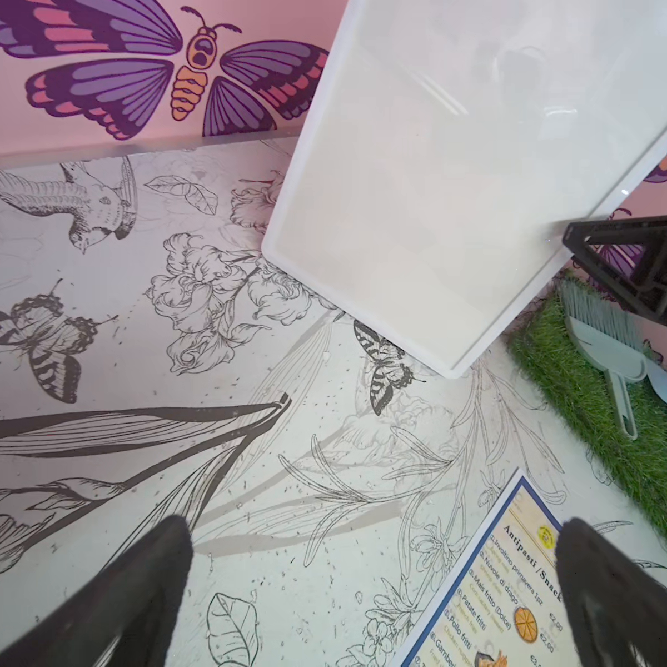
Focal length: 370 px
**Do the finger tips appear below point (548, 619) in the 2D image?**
No.

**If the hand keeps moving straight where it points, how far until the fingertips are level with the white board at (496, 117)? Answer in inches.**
Around 8.9 inches to go.

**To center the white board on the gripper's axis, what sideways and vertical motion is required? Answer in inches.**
3.2 inches to the right and 3.6 inches up should do it.

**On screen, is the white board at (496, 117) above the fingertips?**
Yes.

